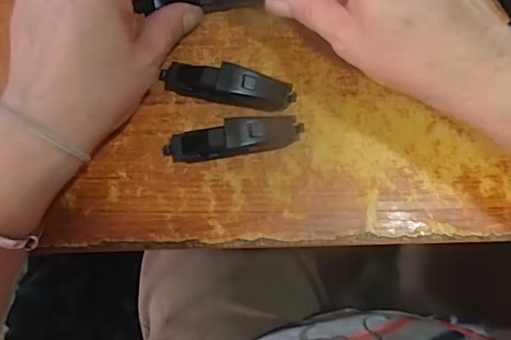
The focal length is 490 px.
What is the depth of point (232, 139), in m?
0.283
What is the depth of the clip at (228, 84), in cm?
29.8
